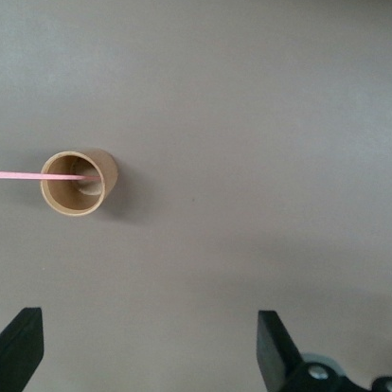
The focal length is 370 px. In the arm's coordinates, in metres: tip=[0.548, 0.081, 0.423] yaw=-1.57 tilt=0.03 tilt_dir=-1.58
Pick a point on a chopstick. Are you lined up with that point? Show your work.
Chopstick: at (26, 175)
Spot straight below the gripper: (161, 192)
Gap right in the picture: about -0.153 m
Gap up in the picture: about 0.043 m
Picture right, in the arm's axes = (cos(yaw), sin(yaw)) = (cos(-1.57), sin(-1.57)) = (0.001, -1.000)
Picture up, in the arm's axes = (-sin(yaw), cos(yaw)) = (1.000, 0.001)
Move = gap right * picture right + gap up * picture up = -0.153 * (0.001, -1.000) + 0.043 * (1.000, 0.001) = (0.043, 0.153) m
Goal = tip + move = (0.548, 0.081) + (0.043, 0.153) = (0.591, 0.234) m
Distance to move = sqrt(0.043^2 + 0.153^2) = 0.159 m
Lined up (within 0.02 m)? 0.159 >= 0.02, so no
